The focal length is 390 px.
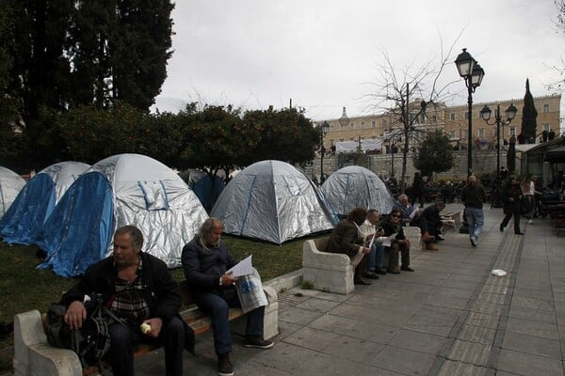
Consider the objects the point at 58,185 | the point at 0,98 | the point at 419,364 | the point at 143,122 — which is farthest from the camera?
the point at 143,122

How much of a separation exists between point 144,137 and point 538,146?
19.3 meters

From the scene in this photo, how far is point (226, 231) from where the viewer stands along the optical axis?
34.3 feet

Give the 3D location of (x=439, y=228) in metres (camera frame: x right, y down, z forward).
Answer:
(4.09, 1.07, 10.08)

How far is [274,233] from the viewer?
9.66 m

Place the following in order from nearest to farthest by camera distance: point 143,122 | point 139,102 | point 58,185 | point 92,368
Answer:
point 92,368 → point 58,185 → point 143,122 → point 139,102

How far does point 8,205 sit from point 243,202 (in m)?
7.55

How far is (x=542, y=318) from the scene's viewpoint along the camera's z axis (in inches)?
184

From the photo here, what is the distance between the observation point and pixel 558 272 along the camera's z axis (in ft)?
22.4

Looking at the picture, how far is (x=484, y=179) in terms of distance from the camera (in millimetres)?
25797

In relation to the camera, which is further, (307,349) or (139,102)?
(139,102)

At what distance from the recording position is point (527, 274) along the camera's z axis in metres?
6.78

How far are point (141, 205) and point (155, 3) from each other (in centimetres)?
2009

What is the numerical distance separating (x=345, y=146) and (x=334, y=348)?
41.2 meters

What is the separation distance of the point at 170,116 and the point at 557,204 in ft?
44.5

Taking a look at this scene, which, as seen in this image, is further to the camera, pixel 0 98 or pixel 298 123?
pixel 298 123

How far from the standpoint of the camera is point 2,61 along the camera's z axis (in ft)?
24.6

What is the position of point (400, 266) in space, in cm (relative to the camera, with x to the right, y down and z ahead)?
(224, 149, 732)

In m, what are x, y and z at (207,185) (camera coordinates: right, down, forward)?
(-3.48, -0.11, 17.95)

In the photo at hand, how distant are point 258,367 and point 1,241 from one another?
9.92 meters

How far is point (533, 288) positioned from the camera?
5914 mm

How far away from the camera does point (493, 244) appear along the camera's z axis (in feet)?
31.5

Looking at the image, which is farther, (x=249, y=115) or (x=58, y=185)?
(x=249, y=115)
